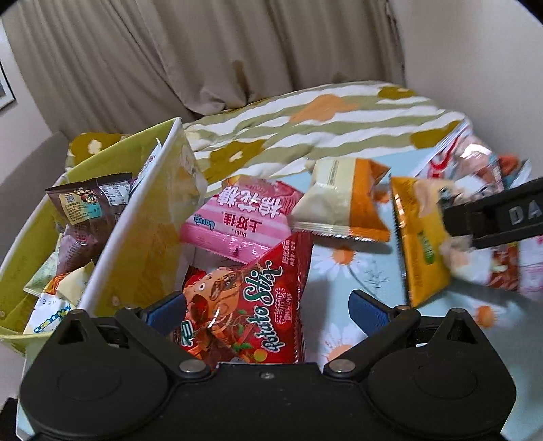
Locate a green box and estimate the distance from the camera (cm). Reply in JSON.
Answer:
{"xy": [146, 231], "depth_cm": 17.8}

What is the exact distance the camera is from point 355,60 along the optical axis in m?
1.03

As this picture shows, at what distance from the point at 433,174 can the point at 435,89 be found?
1.03m

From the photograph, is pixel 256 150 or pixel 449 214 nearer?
pixel 449 214

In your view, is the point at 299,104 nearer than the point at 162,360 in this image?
No

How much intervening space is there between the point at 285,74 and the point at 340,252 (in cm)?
122.8

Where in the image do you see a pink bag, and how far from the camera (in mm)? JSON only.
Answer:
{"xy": [244, 217], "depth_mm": 212}

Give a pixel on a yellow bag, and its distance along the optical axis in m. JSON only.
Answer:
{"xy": [421, 244], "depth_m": 0.163}

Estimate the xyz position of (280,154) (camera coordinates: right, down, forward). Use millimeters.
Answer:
(36, -230, 686)

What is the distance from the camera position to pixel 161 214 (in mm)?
205

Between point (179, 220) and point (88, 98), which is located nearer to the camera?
point (179, 220)

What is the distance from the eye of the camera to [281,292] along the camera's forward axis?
13.6 cm

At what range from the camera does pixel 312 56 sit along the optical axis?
3.449ft

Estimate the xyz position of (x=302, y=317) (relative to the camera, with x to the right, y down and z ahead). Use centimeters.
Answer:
(2.8, 6.5, 19.7)

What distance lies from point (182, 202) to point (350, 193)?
0.551ft

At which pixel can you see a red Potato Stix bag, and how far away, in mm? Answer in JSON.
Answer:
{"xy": [244, 305], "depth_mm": 130}

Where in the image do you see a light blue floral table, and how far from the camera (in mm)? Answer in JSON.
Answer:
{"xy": [356, 271], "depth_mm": 213}

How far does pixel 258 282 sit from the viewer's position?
13.6 centimetres

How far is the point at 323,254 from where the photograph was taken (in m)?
0.23

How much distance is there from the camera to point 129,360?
57 millimetres

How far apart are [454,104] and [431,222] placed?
1.03 m

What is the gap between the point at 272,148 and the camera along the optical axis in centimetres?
71.6
